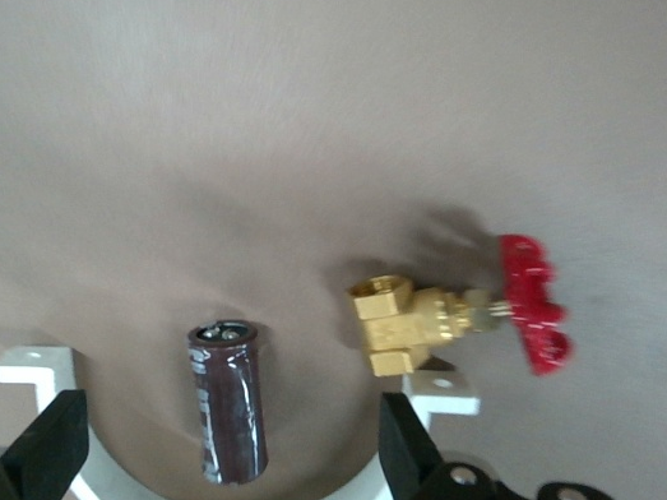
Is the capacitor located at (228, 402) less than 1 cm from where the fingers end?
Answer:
No.
